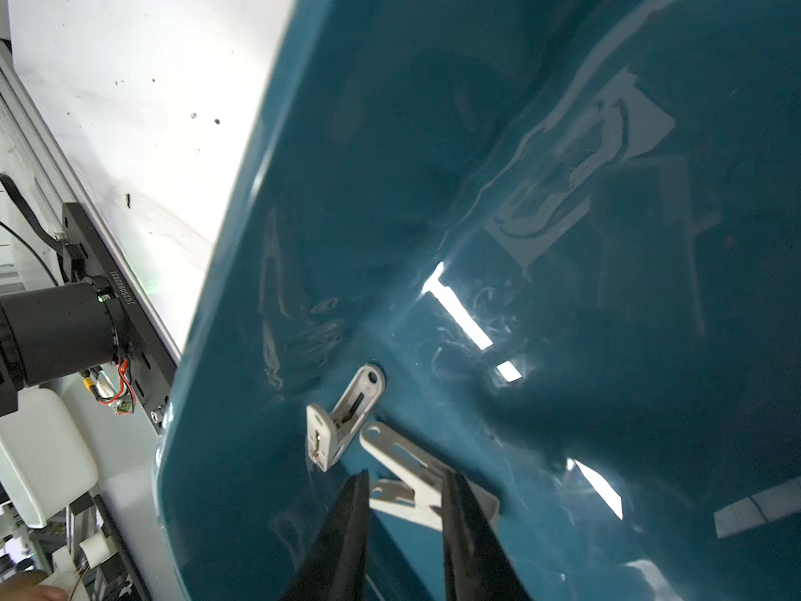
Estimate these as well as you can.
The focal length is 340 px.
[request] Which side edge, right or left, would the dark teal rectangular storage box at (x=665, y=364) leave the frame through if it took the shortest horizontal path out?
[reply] right
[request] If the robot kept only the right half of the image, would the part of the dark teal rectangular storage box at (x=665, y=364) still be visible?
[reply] yes
